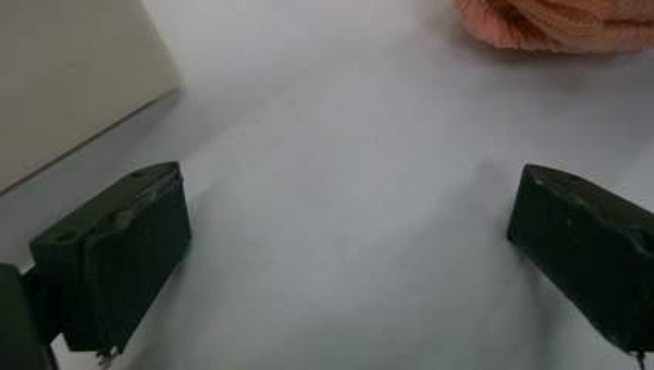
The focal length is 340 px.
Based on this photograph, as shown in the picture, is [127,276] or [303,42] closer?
[127,276]

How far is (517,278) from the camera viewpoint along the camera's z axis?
83 millimetres

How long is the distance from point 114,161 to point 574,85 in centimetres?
15.4

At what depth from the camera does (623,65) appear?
12.4 cm

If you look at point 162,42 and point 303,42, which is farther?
point 303,42

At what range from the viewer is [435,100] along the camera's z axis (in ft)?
0.377

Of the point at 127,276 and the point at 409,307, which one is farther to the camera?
the point at 409,307

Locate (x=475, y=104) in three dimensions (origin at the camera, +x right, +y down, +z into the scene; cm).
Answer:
(5.1, -2.8, 11.5)

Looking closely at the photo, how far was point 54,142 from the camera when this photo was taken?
3.40 inches

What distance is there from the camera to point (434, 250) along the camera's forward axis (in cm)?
9.5

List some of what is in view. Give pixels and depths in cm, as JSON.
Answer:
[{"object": "box wall", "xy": [70, 76], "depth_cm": 8.5}]

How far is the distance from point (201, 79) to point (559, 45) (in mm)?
121

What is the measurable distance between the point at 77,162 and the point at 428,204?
100 mm

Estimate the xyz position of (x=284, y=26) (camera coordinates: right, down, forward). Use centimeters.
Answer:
(-1.6, -6.0, 12.6)

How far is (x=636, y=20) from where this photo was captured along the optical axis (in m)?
0.106

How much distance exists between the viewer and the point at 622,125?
0.372 ft

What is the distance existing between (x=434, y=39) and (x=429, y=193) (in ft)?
0.209

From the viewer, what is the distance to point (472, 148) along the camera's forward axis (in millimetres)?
108
